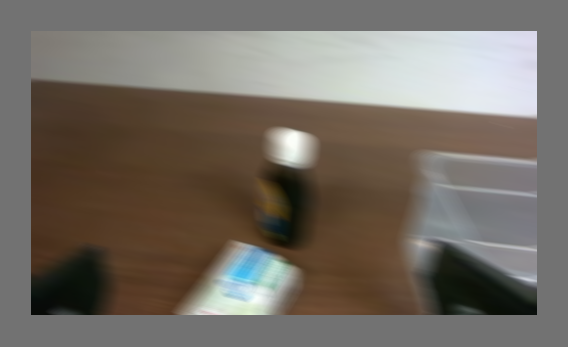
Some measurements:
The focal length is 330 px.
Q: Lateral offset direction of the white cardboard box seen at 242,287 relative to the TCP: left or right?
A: left
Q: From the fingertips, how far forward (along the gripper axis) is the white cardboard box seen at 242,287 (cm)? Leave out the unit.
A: 10.2
